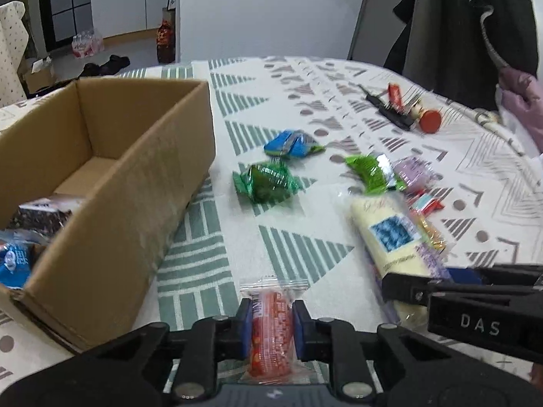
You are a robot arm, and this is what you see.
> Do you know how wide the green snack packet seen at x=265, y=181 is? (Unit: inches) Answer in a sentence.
The width across the green snack packet seen at x=265, y=181 works out to 1.4 inches.
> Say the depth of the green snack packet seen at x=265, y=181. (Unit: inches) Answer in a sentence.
The green snack packet seen at x=265, y=181 has a depth from the camera of 9.0 inches.
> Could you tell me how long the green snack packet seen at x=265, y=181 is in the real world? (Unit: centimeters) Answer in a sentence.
Lengthwise, the green snack packet seen at x=265, y=181 comes in at around 5.0 centimeters.
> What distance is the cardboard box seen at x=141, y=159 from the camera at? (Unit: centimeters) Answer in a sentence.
The estimated depth of the cardboard box seen at x=141, y=159 from the camera is 13.5 centimeters.
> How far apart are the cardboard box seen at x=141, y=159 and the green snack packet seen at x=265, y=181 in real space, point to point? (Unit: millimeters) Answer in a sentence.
The distance from the cardboard box seen at x=141, y=159 to the green snack packet seen at x=265, y=181 is 114 millimeters.
